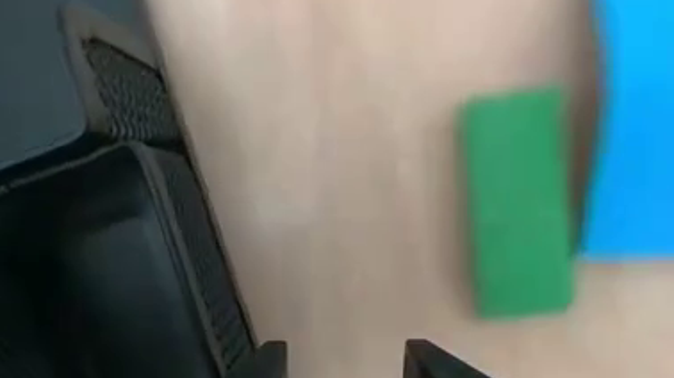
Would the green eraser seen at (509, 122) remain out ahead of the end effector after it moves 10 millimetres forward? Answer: yes
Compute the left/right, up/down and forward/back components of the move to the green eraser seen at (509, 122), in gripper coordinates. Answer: It's 3.6 centimetres to the right, 4.1 centimetres up and 2.4 centimetres forward in the gripper's frame.
